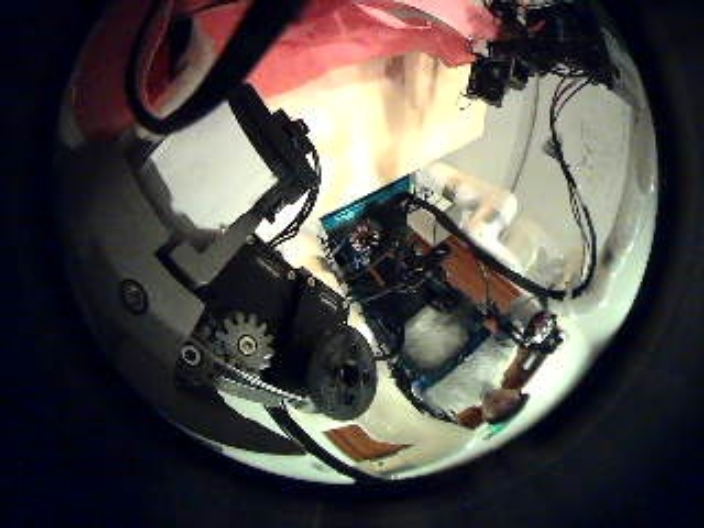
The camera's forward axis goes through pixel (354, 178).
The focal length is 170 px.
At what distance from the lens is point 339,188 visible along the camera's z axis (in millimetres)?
374

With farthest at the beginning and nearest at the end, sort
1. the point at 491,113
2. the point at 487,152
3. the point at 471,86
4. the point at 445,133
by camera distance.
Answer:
the point at 487,152 > the point at 491,113 > the point at 445,133 > the point at 471,86

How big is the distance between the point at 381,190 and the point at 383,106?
260 mm

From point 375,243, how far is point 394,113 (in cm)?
60.7

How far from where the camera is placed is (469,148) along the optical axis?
109.3 cm

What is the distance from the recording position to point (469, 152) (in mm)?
1110

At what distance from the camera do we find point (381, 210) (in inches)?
21.83

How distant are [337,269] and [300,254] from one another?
0.534 meters

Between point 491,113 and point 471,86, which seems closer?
point 471,86

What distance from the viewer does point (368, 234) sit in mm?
735

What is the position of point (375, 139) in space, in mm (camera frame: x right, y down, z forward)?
(45, -85, 361)

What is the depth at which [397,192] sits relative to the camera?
1.813 feet

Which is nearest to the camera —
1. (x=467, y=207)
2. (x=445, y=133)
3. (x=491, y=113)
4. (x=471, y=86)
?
(x=471, y=86)

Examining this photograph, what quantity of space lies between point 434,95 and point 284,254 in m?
0.530

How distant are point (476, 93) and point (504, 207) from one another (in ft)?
0.912

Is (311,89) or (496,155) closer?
(311,89)

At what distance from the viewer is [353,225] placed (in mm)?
521

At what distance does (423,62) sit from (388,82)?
121 mm

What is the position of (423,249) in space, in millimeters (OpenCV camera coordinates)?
(654, 680, 1437)

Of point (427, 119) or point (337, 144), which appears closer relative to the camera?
point (337, 144)

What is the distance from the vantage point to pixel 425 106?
15.27 inches

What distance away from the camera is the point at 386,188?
0.516m

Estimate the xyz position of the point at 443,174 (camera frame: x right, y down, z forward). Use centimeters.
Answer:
(26.6, -1.0, 46.4)
